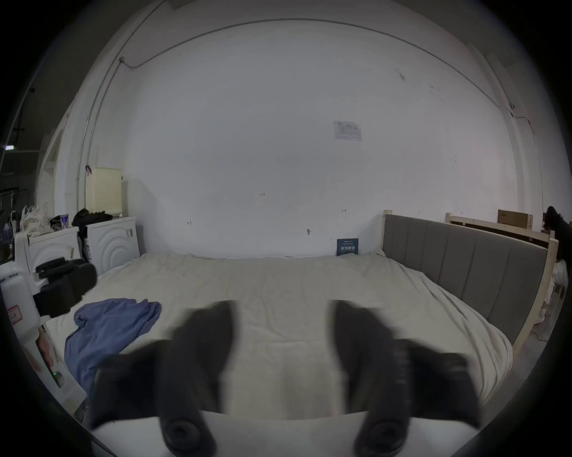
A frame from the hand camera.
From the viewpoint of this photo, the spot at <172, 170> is 121.3 cm away.
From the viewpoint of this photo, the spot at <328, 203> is 121.8 cm away.
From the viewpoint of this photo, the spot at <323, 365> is 32.4 cm away.
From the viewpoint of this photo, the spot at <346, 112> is 110.2 cm away.
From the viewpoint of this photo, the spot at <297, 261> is 109.9 cm away.
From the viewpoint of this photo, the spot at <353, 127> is 112.1 cm away.
